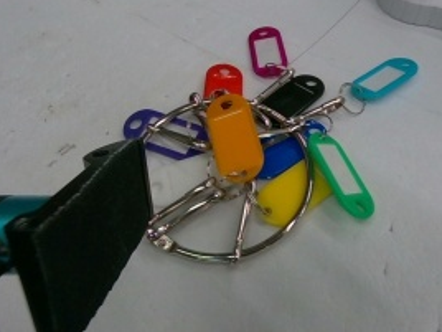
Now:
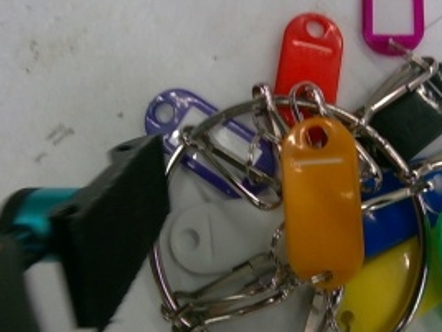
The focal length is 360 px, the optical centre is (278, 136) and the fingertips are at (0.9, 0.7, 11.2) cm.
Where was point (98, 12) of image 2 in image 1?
[92, 86]
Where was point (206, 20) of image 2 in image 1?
[159, 79]
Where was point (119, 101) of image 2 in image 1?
[106, 126]
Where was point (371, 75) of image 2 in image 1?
[261, 87]
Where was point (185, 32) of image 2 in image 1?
[147, 86]
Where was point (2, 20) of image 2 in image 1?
[30, 99]
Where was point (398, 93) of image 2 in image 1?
[275, 87]
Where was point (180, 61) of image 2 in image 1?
[145, 101]
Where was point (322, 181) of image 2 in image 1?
[231, 123]
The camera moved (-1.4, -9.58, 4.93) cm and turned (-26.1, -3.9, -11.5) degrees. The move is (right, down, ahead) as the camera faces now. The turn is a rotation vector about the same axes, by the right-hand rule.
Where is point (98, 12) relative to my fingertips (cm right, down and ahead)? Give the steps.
In image 1: (92, 86)
Lens distortion: small
Without the rotation = (92, 86) rotated by (26.1, 3.9, 11.5) degrees = (120, -145)
Disparity in y = -145 - 12 = -157 px
Pixels from centre = -145 - 136 = -281 px
Depth = (focal length × move down - pixels from centre × move ahead) / disparity = (360 × (-9.58) - (-281) × 4.93) / (-157) = (-3448.8 - (-1385.33)) / (-157) = -2063.47 / (-157) = 13.1 cm
Right of the camera = (x - centre x) × depth / focal length = (98 - 278) × 13.1 / 360 = -6.5 cm
Down from the camera = (y - centre y) × depth / focal length = (12 - 136) × 13.1 / 360 = -4.5 cm
Offset = (right, down, depth) - fingertips = (-6.5, -4.5, 13.1) - (0.9, 0.7, 11.2) = (-7.4, -5.2, 1.9) cm
Between the fingers? no
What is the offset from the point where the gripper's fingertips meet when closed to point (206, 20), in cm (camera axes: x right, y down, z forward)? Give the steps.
In image 1: (159, 79)
Lens distortion: small
Without the rotation = (159, 79) rotated by (26.1, 3.9, 11.5) degrees = (198, -140)
Disparity in y = -140 - 20 = -160 px
Pixels from centre = -140 - 136 = -276 px
Depth = (focal length × move down - pixels from centre × move ahead) / disparity = (360 × (-9.58) - (-276) × 4.93) / (-160) = (-3448.8 - (-1360.68)) / (-160) = -2088.12 / (-160) = 13.1 cm
Right of the camera = (x - centre x) × depth / focal length = (206 - 278) × 13.1 / 360 = -2.6 cm
Down from the camera = (y - centre y) × depth / focal length = (20 - 136) × 13.1 / 360 = -4.2 cm
Offset = (right, down, depth) - fingertips = (-2.6, -4.2, 13.1) - (0.9, 0.7, 11.2) = (-3.5, -4.9, 1.9) cm
Between the fingers? no
